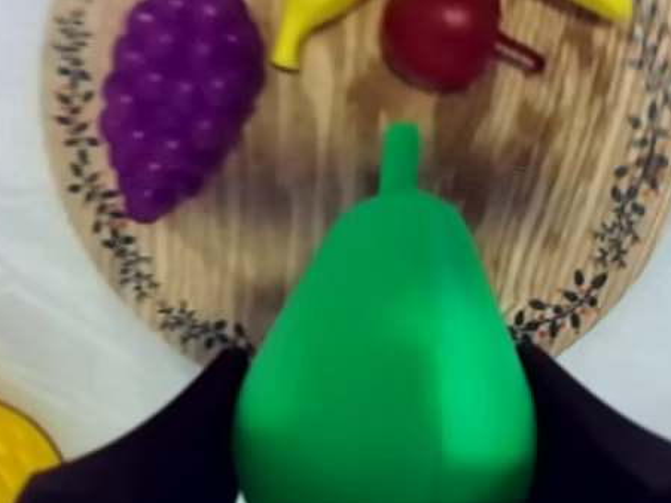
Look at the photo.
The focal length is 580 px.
Operator: Is it the case that the wooden board at 572,228 lies farther from the camera than pixel 351,433? Yes or no?
Robot: yes
Operator: Is it the case that pixel 12,51 lies farther from the camera than pixel 664,113? Yes or no?
Robot: yes
Operator: Is it the case that pixel 265,277 lies farther from the camera than pixel 133,43? Yes or no?
Robot: yes
Operator: Estimate depth: pixel 24,106.
Robot: 11.7 inches
